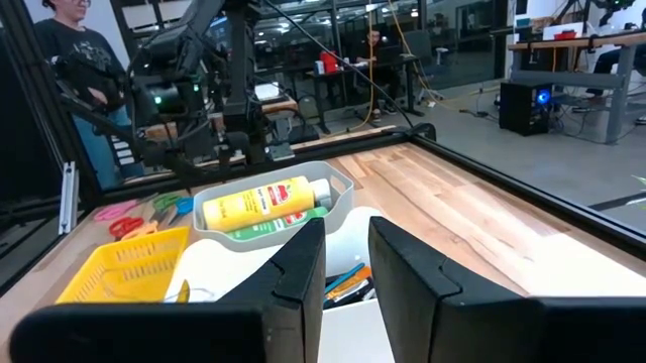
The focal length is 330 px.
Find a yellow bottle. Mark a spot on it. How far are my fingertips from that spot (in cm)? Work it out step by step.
Where the fingertips would meet: at (353, 238), depth ≈ 10.9 cm
Yellow bottle: at (236, 211), depth ≈ 39.7 cm
Forward = object depth - fingertip depth = 39.7 - 10.9 = 28.8 cm
Right of the fingertips ≈ -11.3 cm
Down from the fingertips ≈ 1.7 cm
Distance = √(forward² + right² + down²) = √(28.8² + (-11.3)² + 1.7²) = 31.0 cm
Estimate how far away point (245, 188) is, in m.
0.477
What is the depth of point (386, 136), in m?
0.795
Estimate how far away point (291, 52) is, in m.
3.850
